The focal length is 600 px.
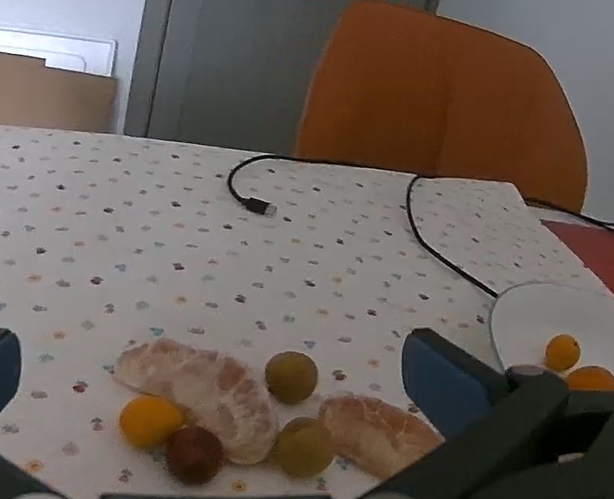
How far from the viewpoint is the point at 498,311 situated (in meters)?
0.368

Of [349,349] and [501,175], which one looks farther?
[501,175]

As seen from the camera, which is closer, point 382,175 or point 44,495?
point 44,495

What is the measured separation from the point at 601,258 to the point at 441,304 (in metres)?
0.294

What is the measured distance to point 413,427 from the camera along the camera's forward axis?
284mm

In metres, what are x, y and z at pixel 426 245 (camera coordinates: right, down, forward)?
(0.099, -0.003, 0.492)

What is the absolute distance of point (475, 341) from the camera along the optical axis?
398 mm

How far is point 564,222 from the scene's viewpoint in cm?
67.1

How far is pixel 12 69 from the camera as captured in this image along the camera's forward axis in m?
1.449

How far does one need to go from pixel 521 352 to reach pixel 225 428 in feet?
0.673

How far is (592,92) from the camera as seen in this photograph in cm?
118.4

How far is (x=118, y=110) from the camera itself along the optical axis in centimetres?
166.6

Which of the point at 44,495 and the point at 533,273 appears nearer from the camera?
the point at 44,495

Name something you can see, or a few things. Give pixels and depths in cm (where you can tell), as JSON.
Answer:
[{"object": "orange chair", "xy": [442, 94], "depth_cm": 83.2}, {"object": "dark red fruit", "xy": [195, 455], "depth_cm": 23.9}, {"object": "black cable", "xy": [411, 217]}]

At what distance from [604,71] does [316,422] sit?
1.177m

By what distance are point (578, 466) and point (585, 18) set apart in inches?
54.27

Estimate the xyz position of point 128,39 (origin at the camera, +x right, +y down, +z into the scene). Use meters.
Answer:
(-0.501, -0.596, 1.580)

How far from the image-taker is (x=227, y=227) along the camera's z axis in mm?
439
